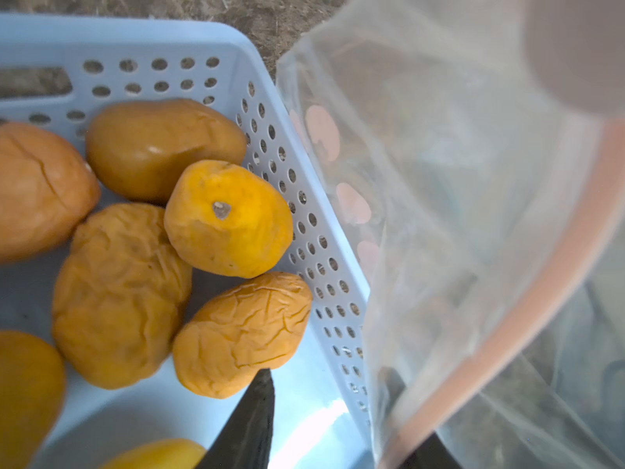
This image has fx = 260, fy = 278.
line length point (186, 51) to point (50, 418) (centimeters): 17.6
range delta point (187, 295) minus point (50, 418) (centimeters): 4.4
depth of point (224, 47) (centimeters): 15.6
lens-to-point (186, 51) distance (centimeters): 14.8
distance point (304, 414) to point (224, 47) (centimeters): 23.7
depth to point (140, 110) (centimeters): 14.7
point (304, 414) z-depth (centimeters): 19.8
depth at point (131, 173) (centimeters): 14.3
